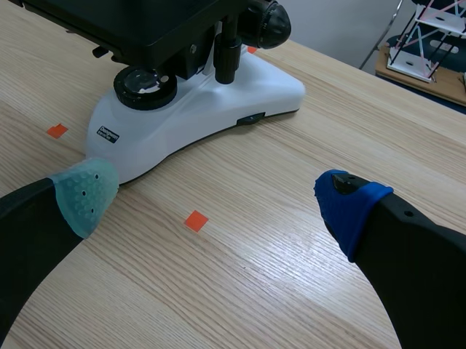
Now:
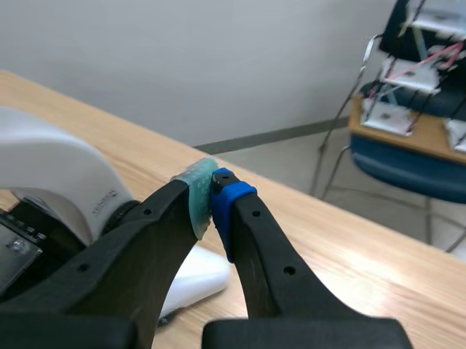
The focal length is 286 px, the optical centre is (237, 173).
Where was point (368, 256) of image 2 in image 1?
[410, 112]
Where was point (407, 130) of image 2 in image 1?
[428, 76]
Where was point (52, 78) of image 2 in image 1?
out of view
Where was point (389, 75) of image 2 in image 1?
[421, 17]
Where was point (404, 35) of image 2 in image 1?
out of view
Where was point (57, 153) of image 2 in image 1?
out of view
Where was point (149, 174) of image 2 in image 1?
hidden
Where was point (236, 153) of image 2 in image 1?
hidden
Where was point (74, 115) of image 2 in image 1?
out of view
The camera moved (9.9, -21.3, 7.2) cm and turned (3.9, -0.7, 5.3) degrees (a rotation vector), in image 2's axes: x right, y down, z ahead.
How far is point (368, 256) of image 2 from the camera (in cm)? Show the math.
Match in image 1: (410, 112)
Lens distortion: small
Corrected for the turn = (410, 112) rotated by (-3.9, 0.7, -5.3) degrees = (407, 116)
Parallax in y = 116 - 256 = -140 px
Pixels from centre = 116 - 173 = -57 px
Depth = (focal length * move down - pixels from centre * move ahead) / parallax = (286 * (-21.3) - (-57) * 7.2) / (-140) = (-6091.8 - (-410.4)) / (-140) = -5681.4 / (-140) = 40.6 cm
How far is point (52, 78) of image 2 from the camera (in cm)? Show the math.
Match in image 1: out of view, so can't triangulate
Depth by eye ≈ 103.7 cm
